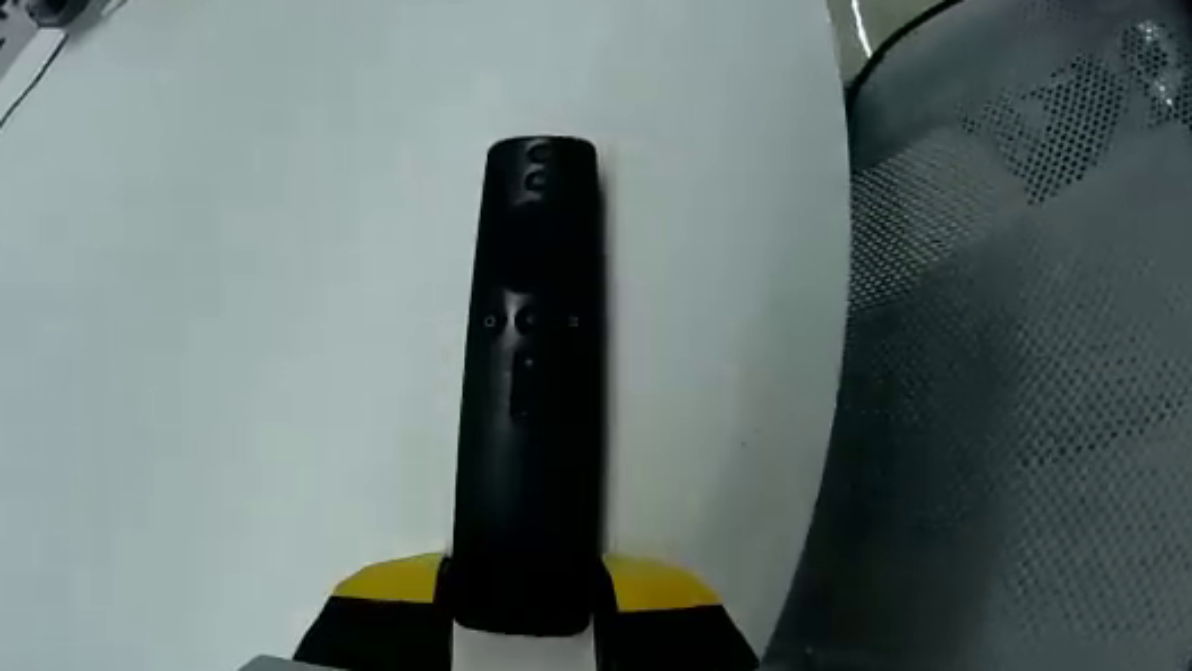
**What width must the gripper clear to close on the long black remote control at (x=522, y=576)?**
It measures about 3.7 centimetres.

